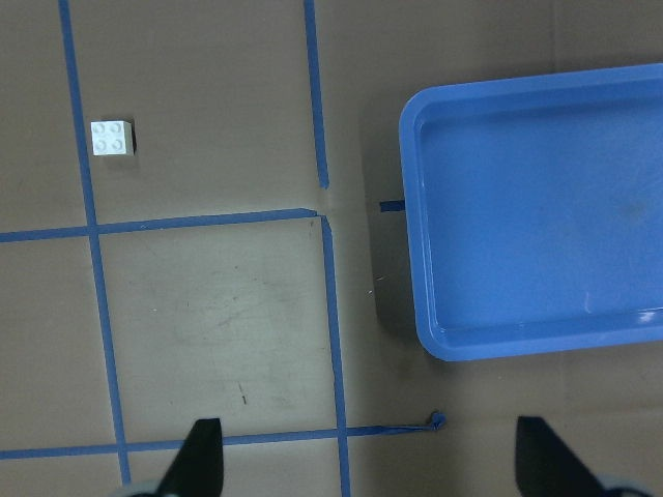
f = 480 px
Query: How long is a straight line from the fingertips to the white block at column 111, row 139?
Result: Estimated at 427 millimetres.
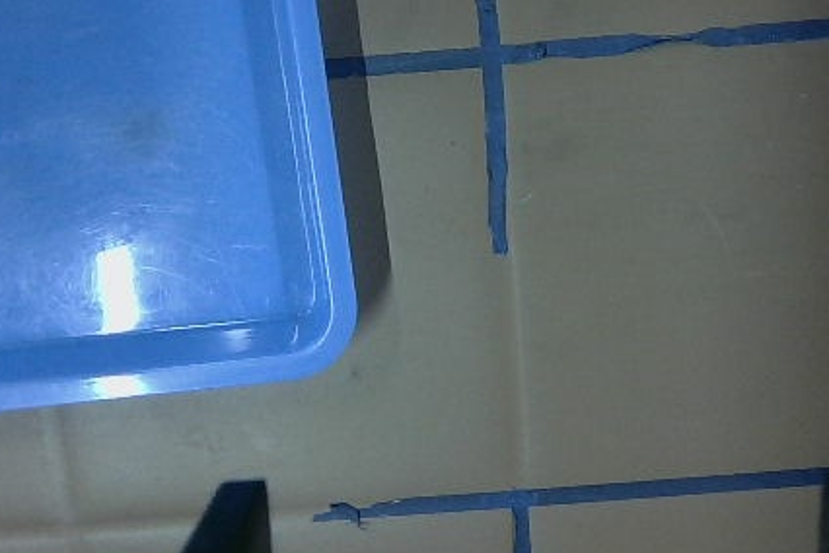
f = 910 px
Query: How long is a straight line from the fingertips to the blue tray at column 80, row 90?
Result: Estimated at 374 millimetres.
